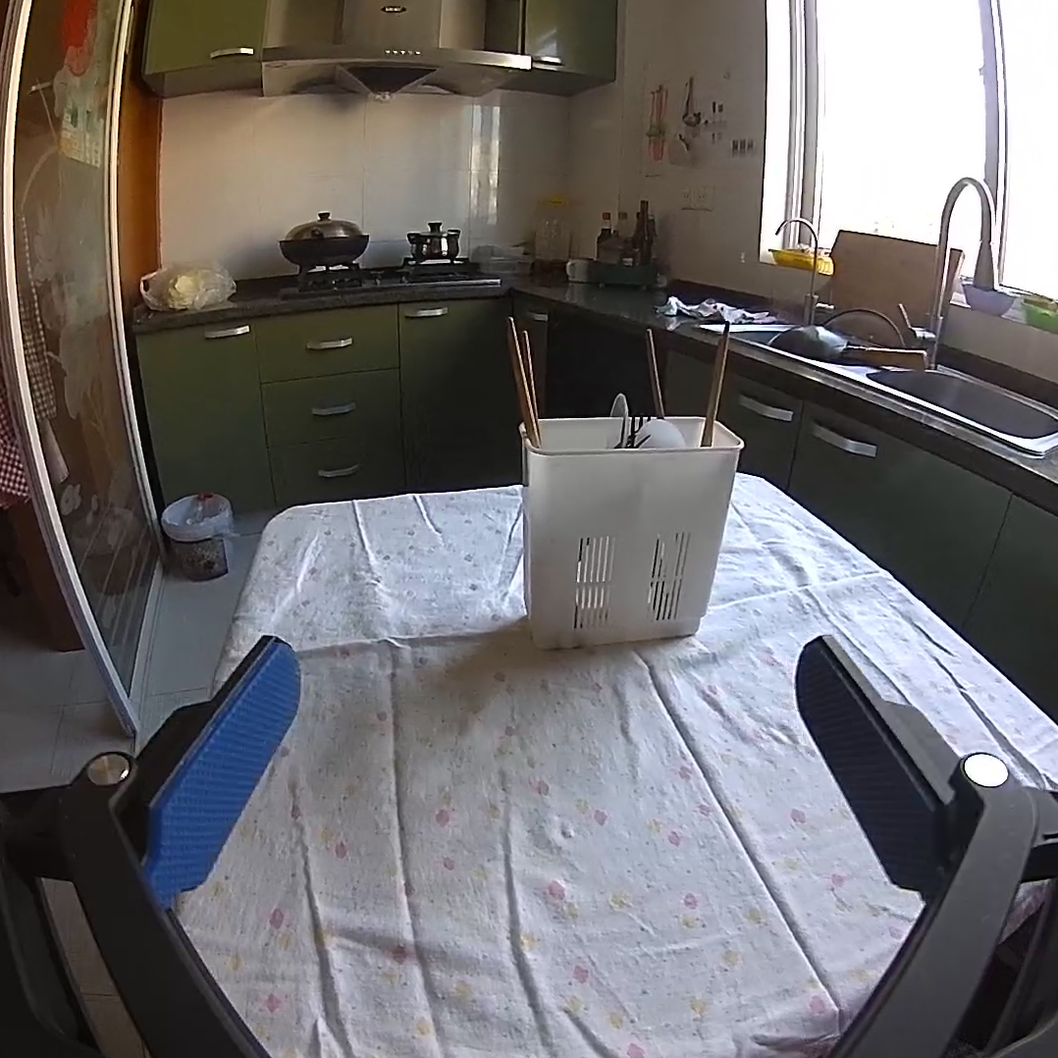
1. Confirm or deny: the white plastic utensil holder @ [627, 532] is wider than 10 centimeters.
Yep
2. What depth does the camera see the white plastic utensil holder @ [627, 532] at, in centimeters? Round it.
It's 39 centimeters away.
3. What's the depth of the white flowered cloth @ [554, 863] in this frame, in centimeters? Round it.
Around 27 centimeters.
